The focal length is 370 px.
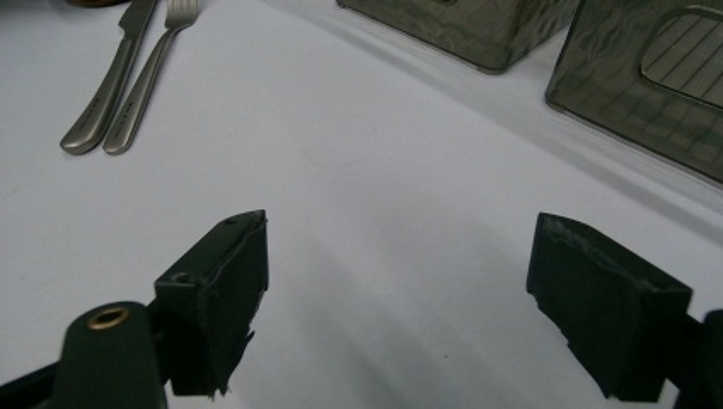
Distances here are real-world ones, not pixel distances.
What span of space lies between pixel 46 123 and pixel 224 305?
0.736 feet

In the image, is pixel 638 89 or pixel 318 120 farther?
pixel 318 120

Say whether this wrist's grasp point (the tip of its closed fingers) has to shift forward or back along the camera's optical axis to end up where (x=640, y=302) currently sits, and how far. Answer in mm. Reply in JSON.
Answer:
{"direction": "back", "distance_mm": 50}

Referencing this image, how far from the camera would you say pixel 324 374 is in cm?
12.2

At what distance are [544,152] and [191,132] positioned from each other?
183 mm

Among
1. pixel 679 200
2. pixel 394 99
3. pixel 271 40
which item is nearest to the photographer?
pixel 679 200

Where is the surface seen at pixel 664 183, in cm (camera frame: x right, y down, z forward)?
(13.3, -0.9, 16.1)

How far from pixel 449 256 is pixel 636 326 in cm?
8.4

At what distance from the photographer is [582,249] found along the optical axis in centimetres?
7.7

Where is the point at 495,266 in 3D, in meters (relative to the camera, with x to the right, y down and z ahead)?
(0.052, 0.024, 0.142)

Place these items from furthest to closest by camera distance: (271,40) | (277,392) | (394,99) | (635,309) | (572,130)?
(271,40), (394,99), (572,130), (277,392), (635,309)

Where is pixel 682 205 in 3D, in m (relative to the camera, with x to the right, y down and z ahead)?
(0.134, 0.000, 0.153)

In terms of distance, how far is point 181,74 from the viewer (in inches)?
9.42

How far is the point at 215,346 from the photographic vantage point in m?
0.066

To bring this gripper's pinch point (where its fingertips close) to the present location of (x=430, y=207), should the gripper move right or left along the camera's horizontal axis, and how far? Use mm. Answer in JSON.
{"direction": "right", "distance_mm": 21}

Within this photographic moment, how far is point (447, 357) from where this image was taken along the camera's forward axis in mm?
123

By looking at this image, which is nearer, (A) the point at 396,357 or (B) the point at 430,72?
(A) the point at 396,357

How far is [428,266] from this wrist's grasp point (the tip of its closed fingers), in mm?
40

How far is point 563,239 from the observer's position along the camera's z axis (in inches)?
3.29

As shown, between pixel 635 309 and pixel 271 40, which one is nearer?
pixel 635 309

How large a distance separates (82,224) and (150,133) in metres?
0.061

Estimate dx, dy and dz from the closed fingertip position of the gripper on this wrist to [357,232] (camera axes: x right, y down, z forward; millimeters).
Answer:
(-10, 5, 44)

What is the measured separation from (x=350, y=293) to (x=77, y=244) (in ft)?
0.404

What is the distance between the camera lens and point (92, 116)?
0.683 feet

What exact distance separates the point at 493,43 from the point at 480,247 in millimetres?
124

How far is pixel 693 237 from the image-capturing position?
14.4 centimetres

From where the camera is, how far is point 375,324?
132mm
